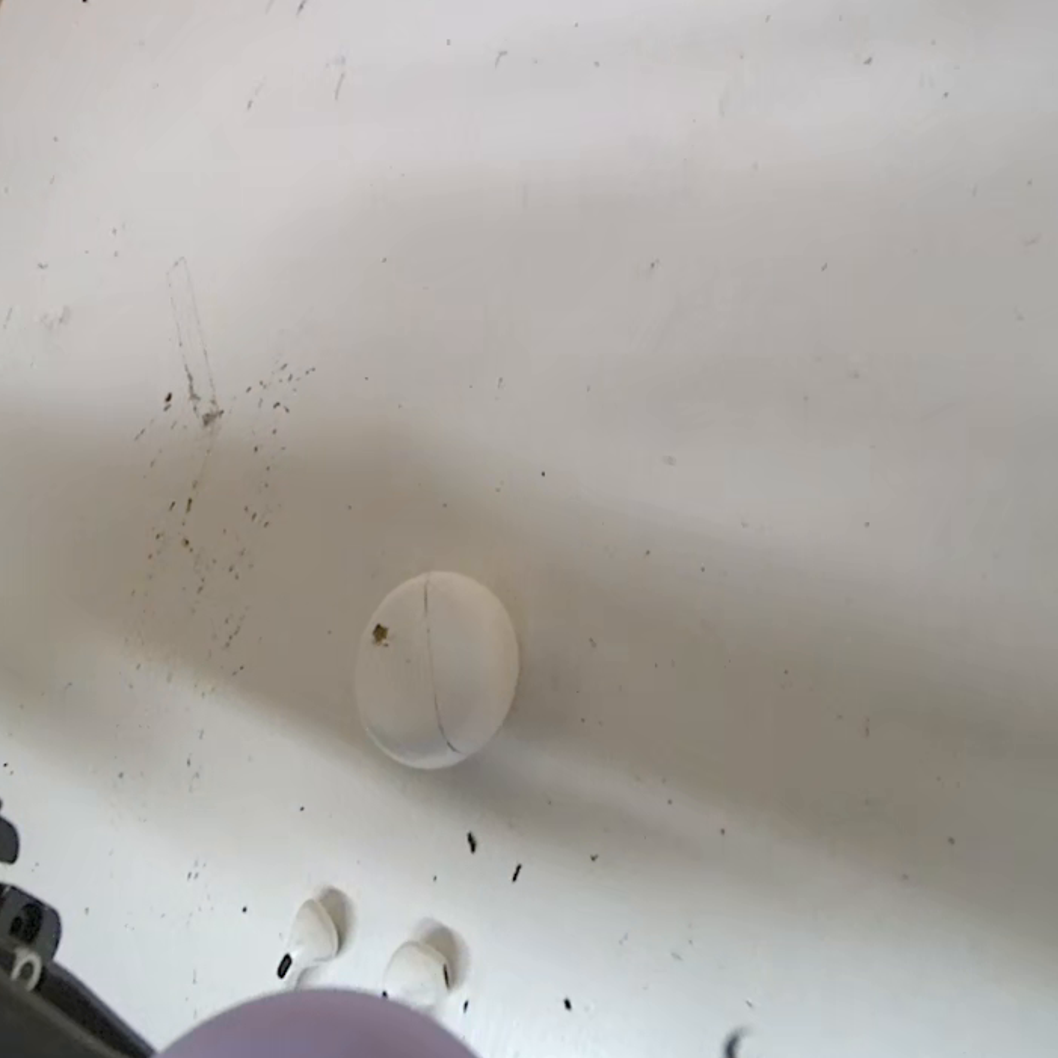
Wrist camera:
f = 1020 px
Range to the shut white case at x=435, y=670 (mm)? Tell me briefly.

The distance from the camera to the shut white case at x=435, y=670 is 262 mm.

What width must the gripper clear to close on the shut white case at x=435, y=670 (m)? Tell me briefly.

Width-wise, the shut white case at x=435, y=670 comes in at 0.05 m.

